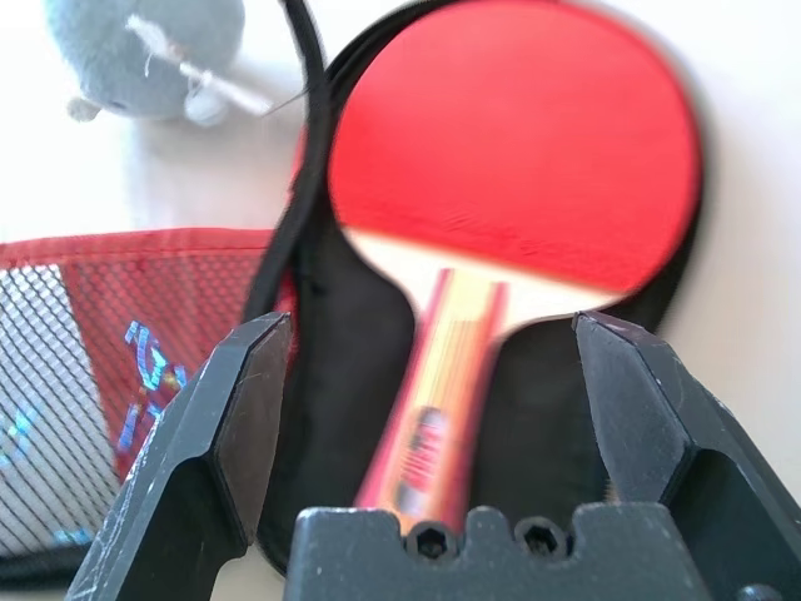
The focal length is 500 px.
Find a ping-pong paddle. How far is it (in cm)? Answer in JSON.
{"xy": [513, 174], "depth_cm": 19.7}
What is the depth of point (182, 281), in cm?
19.3
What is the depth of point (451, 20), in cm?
22.3
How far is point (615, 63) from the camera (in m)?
0.209
